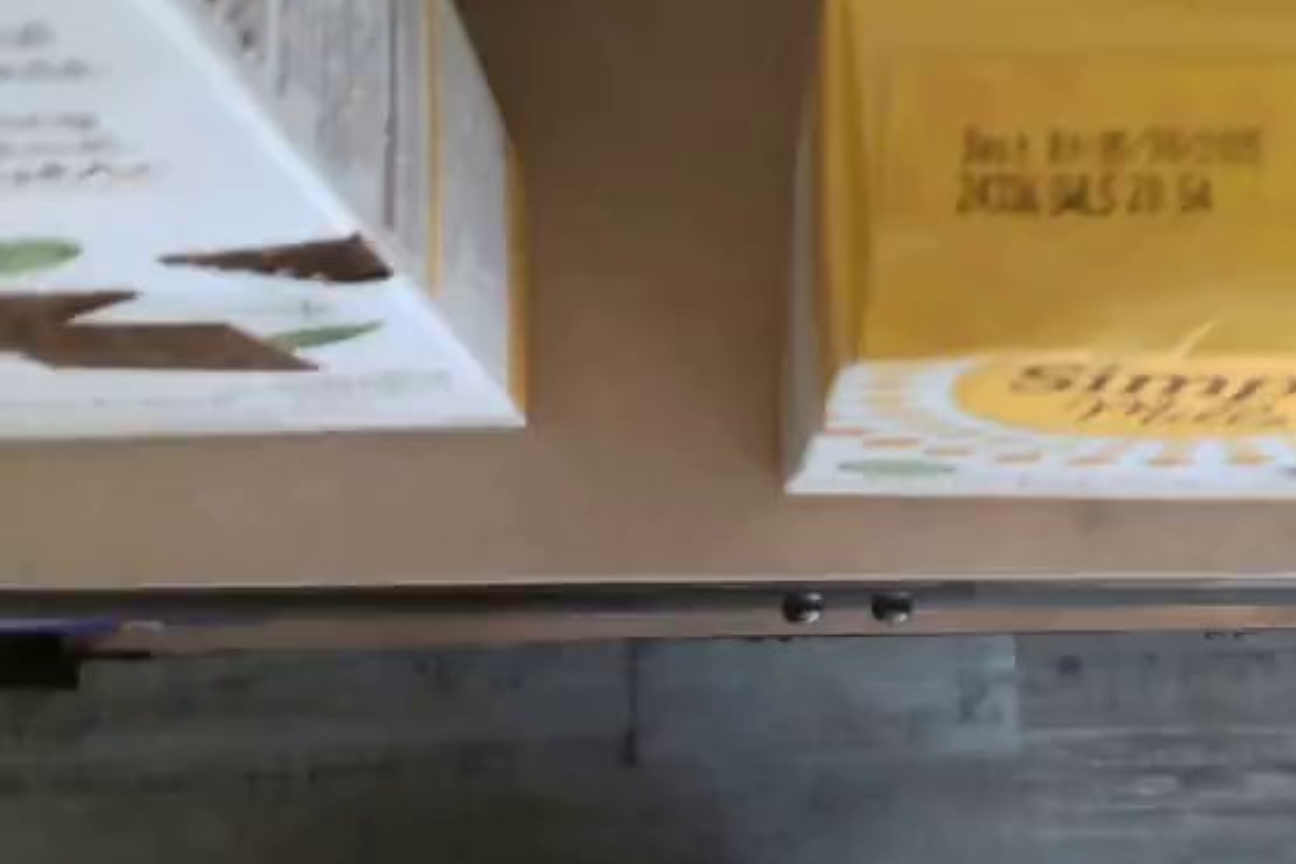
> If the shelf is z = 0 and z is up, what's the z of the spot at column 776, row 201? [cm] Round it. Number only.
0
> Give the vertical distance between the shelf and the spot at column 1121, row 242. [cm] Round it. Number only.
14
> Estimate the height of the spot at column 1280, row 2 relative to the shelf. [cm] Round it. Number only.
14
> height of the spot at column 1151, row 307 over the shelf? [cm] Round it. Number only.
14
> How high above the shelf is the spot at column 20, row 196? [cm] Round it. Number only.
15
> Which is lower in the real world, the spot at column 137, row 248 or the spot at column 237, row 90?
spot at column 137, row 248
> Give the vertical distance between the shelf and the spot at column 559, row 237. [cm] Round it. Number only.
0
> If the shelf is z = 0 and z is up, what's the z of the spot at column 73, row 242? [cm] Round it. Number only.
13
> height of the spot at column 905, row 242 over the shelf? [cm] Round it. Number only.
14
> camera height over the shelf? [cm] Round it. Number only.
28
